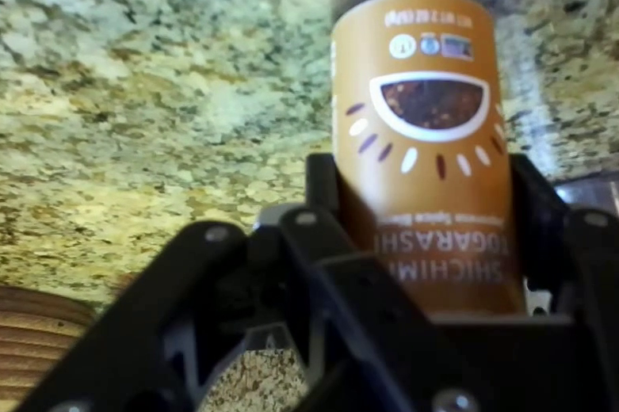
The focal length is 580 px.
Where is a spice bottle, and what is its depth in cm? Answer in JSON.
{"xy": [426, 116], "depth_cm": 14.4}
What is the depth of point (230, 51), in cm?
19.7
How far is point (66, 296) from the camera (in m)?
0.508
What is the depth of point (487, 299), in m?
0.130
